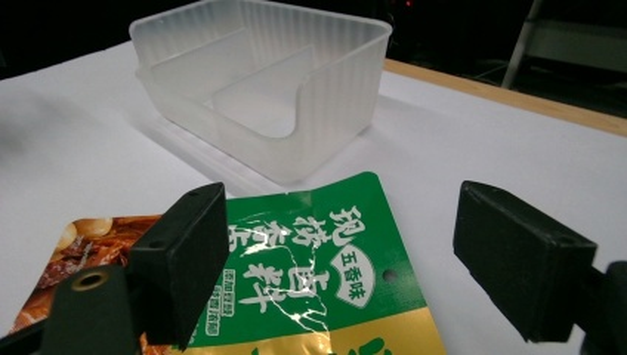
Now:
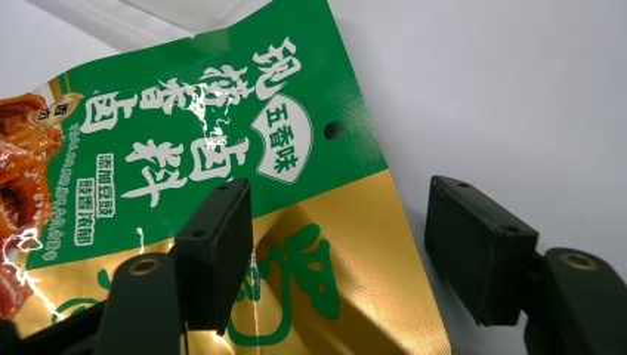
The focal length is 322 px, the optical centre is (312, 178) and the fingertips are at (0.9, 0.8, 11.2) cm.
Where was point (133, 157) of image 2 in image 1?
[248, 274]
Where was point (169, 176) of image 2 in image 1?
[272, 292]
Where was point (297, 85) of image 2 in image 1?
[363, 240]
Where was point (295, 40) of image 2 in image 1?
[360, 209]
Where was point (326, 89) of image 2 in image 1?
[382, 246]
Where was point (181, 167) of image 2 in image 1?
[280, 286]
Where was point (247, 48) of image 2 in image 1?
[325, 207]
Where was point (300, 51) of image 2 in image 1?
[364, 217]
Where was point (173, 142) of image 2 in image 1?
[276, 267]
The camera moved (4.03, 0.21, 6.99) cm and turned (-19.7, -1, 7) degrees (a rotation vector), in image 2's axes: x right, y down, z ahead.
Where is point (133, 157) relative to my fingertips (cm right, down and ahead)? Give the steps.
Same point in image 1: (248, 274)
Lens distortion: small
With the camera's turn undone = (248, 274) rotated by (19.7, 1, -7) degrees = (262, 167)
Shift in x = 262 - 133 = 129 px
Pixels from centre = 262 - 312 = -50 px
Depth = (focal length · move right - pixels from centre · move ahead) / shift = (322 · 4.03 - (-50) · 6.99) / 129 = (1297.66 - (-349.5)) / 129 = 1647.16 / 129 = 12.8 cm
Right of the camera = (x - centre x) · depth / focal length = (133 - 312) · 12.8 / 322 = -7.1 cm
Down from the camera = (y - centre y) · depth / focal length = (157 - 178) · 12.8 / 322 = -0.8 cm
From the fingertips = (right, down, depth) - fingertips = (-7.1, -0.8, 12.8) - (0.9, 0.8, 11.2) = (-8.0, -1.6, 1.6) cm
Would closing now pinch that exact spot? no
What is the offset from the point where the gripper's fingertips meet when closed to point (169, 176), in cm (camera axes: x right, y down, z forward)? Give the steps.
Same point in image 1: (272, 292)
Lens distortion: small
With the camera's turn undone = (272, 292) rotated by (19.7, 1, -7) degrees = (287, 180)
Shift in x = 287 - 169 = 118 px
Pixels from centre = 287 - 312 = -25 px
Depth = (focal length · move right - pixels from centre · move ahead) / shift = (322 · 4.03 - (-25) · 6.99) / 118 = (1297.66 - (-174.75)) / 118 = 1472.41 / 118 = 12.5 cm
Right of the camera = (x - centre x) · depth / focal length = (169 - 312) · 12.5 / 322 = -5.6 cm
Down from the camera = (y - centre y) · depth / focal length = (176 - 178) · 12.5 / 322 = -0.1 cm
From the fingertips = (right, down, depth) - fingertips = (-5.6, -0.1, 12.5) - (0.9, 0.8, 11.2) = (-6.5, -0.9, 1.3) cm
Would closing now pinch that exact spot? no
